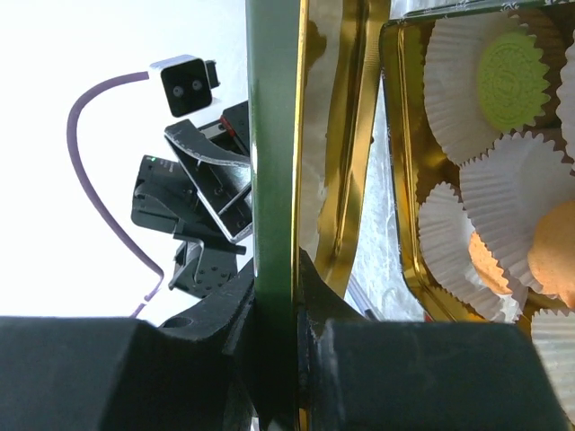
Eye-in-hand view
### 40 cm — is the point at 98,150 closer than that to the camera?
No.

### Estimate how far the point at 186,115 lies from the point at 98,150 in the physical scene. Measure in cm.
Roughly 47.3 cm.

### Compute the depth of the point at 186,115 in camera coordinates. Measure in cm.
Roughly 32.0 cm.

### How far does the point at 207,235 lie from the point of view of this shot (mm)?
Roughly 376 mm.

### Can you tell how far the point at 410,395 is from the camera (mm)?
Roughly 29 mm.

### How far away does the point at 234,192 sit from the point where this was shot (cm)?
Roughly 25.5 cm.

